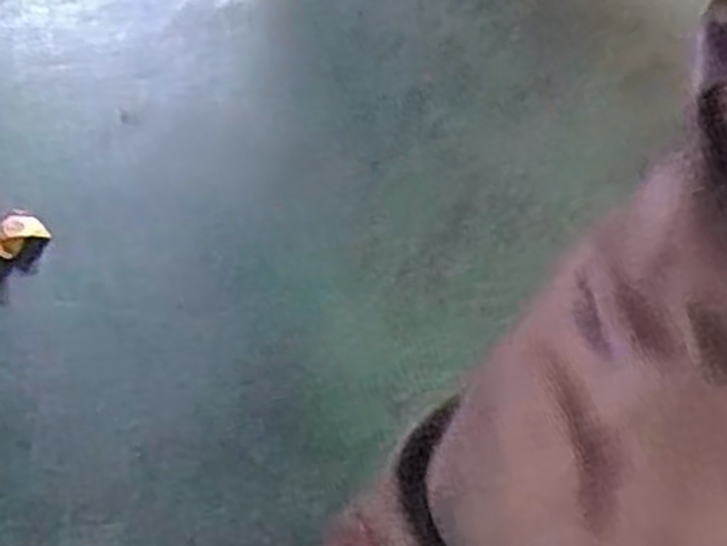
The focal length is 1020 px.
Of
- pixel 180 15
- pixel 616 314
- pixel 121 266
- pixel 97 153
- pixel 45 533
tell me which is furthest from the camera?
pixel 180 15

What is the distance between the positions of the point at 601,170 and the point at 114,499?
239 mm

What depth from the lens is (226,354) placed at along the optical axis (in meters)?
0.354

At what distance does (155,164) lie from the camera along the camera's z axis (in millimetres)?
404

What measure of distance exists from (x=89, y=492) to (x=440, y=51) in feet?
0.884

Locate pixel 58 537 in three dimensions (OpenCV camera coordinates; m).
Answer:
(-0.088, 0.077, 0.299)

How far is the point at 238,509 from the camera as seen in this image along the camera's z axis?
31.3cm

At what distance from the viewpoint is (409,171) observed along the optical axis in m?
0.422

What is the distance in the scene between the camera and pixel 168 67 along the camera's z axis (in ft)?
1.476

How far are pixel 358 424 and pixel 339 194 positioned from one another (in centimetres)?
10.8

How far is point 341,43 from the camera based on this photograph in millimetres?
472

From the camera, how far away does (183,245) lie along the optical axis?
378mm

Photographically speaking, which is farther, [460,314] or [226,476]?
[460,314]

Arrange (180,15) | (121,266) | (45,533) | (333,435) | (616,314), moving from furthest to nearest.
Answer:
(180,15) > (121,266) > (333,435) > (45,533) > (616,314)

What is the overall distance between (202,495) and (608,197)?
0.208 m

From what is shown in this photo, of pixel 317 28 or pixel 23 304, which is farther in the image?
pixel 317 28

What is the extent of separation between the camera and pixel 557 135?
445 millimetres

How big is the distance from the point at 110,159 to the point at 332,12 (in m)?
0.140

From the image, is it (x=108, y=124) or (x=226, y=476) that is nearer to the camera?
(x=226, y=476)

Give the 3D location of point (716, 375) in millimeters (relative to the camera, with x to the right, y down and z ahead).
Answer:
(61, 18, 176)

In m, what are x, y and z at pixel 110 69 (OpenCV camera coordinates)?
(-0.109, -0.088, 0.444)

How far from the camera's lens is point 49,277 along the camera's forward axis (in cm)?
36.2

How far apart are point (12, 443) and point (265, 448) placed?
3.06 inches
